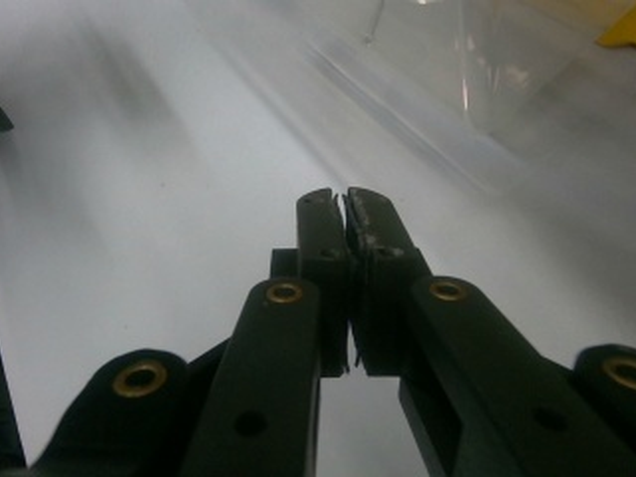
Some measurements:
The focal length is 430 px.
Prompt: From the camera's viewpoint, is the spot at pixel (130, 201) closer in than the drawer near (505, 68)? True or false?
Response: False.

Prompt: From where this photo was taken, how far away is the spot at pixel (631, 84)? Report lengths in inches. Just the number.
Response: 6.4

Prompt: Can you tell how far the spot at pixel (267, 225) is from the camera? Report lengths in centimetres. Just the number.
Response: 19.1

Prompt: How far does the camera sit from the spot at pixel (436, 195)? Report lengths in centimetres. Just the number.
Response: 17.1

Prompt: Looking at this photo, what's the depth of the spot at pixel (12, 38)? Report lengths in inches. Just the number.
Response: 12.8

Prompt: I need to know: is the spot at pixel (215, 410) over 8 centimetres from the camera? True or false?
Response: False.

